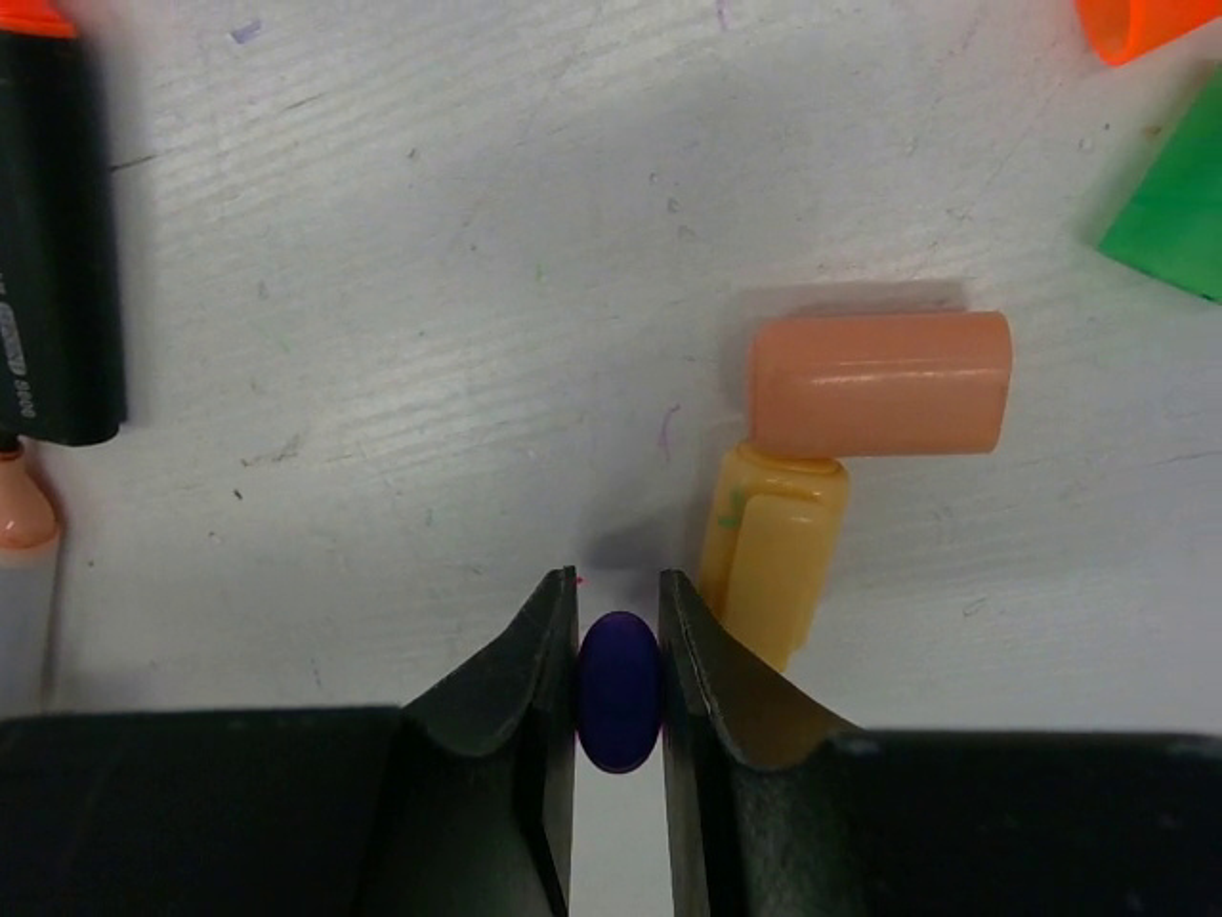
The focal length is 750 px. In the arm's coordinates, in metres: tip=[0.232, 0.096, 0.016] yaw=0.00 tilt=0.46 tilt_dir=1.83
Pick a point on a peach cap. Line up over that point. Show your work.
Peach cap: at (881, 383)
Going straight down, the gripper lands at: (619, 560)
Offset right in the picture ≈ 0.043 m
Offset up in the picture ≈ 0.041 m
Picture right, in the arm's axes = (cos(yaw), sin(yaw)) = (cos(0.00), sin(0.00)) = (1.000, 0.000)
Picture up, in the arm's axes = (-sin(yaw), cos(yaw)) = (0.000, 1.000)
Move = offset right · picture right + offset up · picture up = 0.043 · (1.000, 0.000) + 0.041 · (0.000, 1.000) = (0.043, 0.041) m
Goal = tip + move = (0.232, 0.096) + (0.043, 0.041) = (0.275, 0.137) m
Length of the move = √(0.043² + 0.041²) = 0.059 m
Lined up before the move (within 0.02 m)? 0.059 ≥ 0.02, so no
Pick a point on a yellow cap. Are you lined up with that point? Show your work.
Yellow cap: at (768, 545)
Going straight down, the gripper lands at: (619, 560)
Offset right in the picture ≈ 0.028 m
Offset up in the picture ≈ 0.010 m
Picture right, in the arm's axes = (cos(yaw), sin(yaw)) = (cos(0.00), sin(0.00)) = (1.000, 0.000)
Picture up, in the arm's axes = (-sin(yaw), cos(yaw)) = (0.000, 1.000)
Move = offset right · picture right + offset up · picture up = 0.028 · (1.000, 0.000) + 0.010 · (0.000, 1.000) = (0.028, 0.010) m
Goal = tip + move = (0.232, 0.096) + (0.028, 0.010) = (0.260, 0.106) m
Length of the move = √(0.028² + 0.010²) = 0.030 m
Lined up (within 0.02 m)? 0.030 ≥ 0.02, so no
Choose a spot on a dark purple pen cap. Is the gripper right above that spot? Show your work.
Dark purple pen cap: at (617, 692)
Going straight down, the gripper lands at: (619, 560)
Offset right in the picture ≈ 0.004 m
Offset up in the picture ≈ -0.009 m
Picture right, in the arm's axes = (cos(yaw), sin(yaw)) = (cos(0.00), sin(0.00)) = (1.000, 0.000)
Picture up, in the arm's axes = (-sin(yaw), cos(yaw)) = (0.000, 1.000)
Move = offset right · picture right + offset up · picture up = 0.004 · (1.000, 0.000) + (-0.009) · (0.000, 1.000) = (0.004, -0.009) m
Goal = tip + move = (0.232, 0.096) + (0.004, -0.009) = (0.236, 0.087) m
Length of the move = √(0.004² + (-0.009)²) = 0.010 m
Lined up (within 0.02 m)? 0.010 < 0.02, so yes
